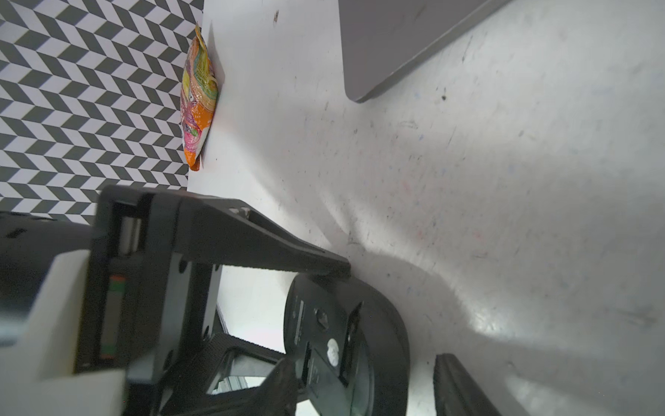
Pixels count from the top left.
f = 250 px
Q: From where this photo was taken, how far away is point [383, 388] (cm)? Answer in JSON.
A: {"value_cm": 8.9}
Q: How far does point [211, 395] sit from point [383, 388] (cm)? Answer in JSON.
A: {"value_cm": 8.2}
Q: Say the depth of point [174, 3]. Report lengths in cm. Answer in JSON.
A: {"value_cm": 45.8}
